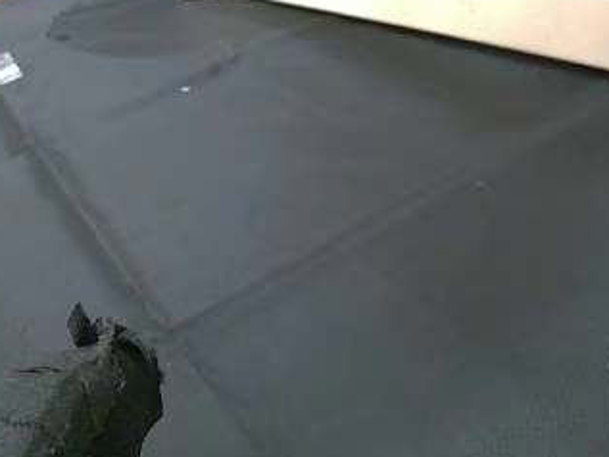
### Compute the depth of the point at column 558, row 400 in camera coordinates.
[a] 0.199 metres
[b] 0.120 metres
[a]

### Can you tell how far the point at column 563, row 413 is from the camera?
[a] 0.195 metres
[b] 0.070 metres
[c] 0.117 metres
[a]

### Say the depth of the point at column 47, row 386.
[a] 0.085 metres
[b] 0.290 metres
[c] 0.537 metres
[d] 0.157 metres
[a]

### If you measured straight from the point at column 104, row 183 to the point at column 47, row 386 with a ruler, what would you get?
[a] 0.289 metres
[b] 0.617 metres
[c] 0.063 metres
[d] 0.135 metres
[a]

